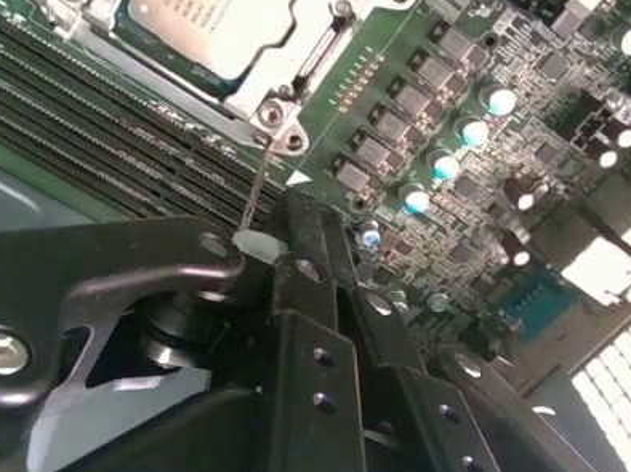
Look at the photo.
the surface at [554, 394] observed depth = 22.6 cm
the surface at [553, 392] observed depth = 22.7 cm
the surface at [407, 68] observed depth = 21.0 cm
the surface at [607, 332] observed depth = 22.1 cm
the surface at [189, 128] observed depth = 21.2 cm
the surface at [345, 312] observed depth = 12.3 cm
the surface at [212, 95] distance from lens = 20.5 cm
the surface at [345, 312] / the surface at [607, 332] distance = 13.6 cm
